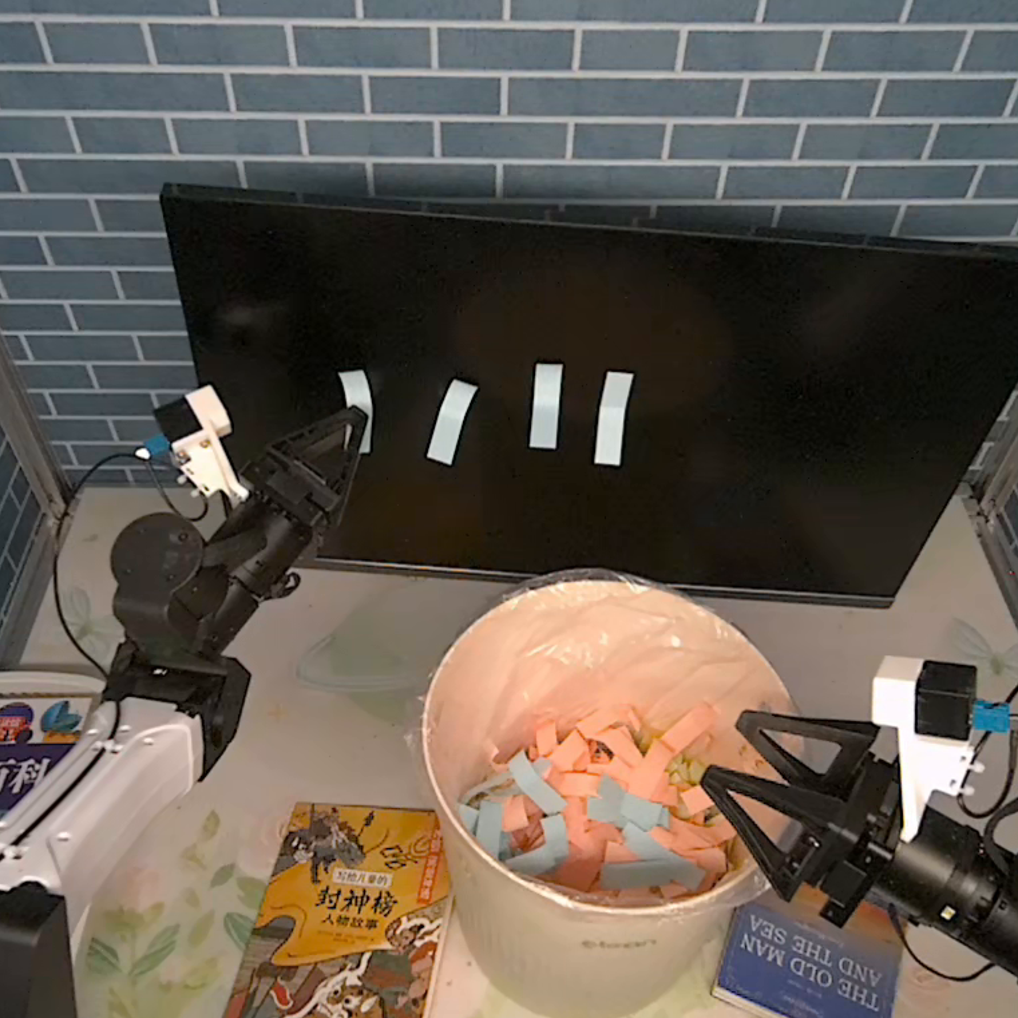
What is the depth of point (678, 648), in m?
0.775
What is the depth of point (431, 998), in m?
0.830
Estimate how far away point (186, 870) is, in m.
0.916
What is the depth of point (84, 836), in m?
0.504
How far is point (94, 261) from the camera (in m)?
1.017
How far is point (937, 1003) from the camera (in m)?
0.844
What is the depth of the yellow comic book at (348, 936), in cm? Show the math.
Actual size ≈ 16.9 cm
Endpoints: (258, 917), (439, 955)
Apparent size = √((439 - 258)² + (955 - 917)²) = 185 px
Focal length ≈ 980 px
Depth = focal length × actual size / apparent size = 980 × 16.9 / 185 = 89.5 cm
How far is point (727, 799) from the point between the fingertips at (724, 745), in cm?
4.0
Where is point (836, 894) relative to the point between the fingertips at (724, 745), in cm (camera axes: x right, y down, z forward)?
4.6, 6.9, -5.8
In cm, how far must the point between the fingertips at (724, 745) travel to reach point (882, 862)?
11.1
